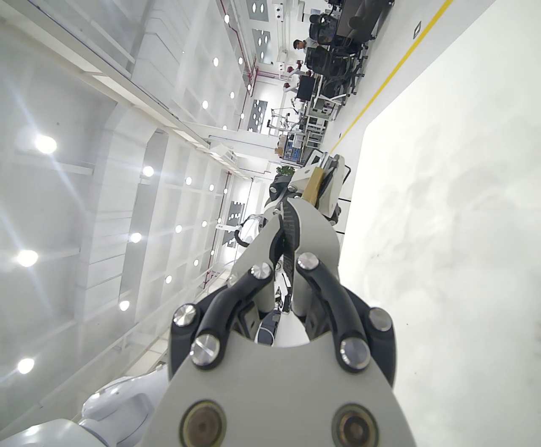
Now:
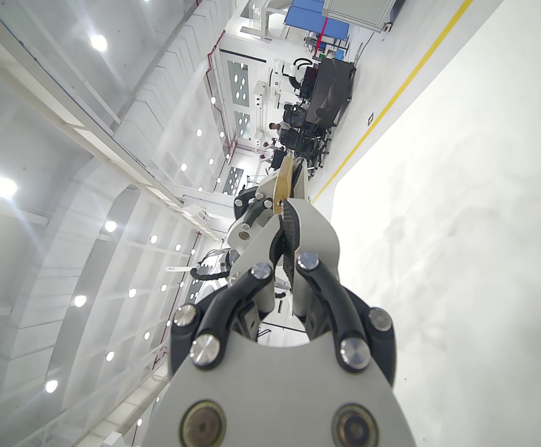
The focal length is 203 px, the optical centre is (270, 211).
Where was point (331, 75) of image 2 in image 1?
out of view
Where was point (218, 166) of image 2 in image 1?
[240, 99]
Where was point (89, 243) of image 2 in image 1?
[133, 188]
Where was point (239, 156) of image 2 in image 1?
[261, 85]
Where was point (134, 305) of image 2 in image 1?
[182, 238]
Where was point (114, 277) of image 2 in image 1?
[160, 217]
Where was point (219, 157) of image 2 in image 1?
[240, 89]
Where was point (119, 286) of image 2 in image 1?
[167, 223]
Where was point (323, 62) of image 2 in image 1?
out of view
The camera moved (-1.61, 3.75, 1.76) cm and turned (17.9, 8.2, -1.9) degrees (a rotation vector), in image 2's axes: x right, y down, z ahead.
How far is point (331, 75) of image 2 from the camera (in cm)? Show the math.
Match in image 1: out of view, so can't triangulate
Estimated depth: about 342.1 cm
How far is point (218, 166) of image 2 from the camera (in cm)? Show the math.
Match in image 1: (240, 99)
Lens distortion: small
With the camera's turn undone = (240, 99) rotated by (-17.9, -8.2, 1.9) degrees = (217, 168)
Shift in y = 168 - 166 = 2 px, too small to triangulate
Estimated depth: about 722.3 cm
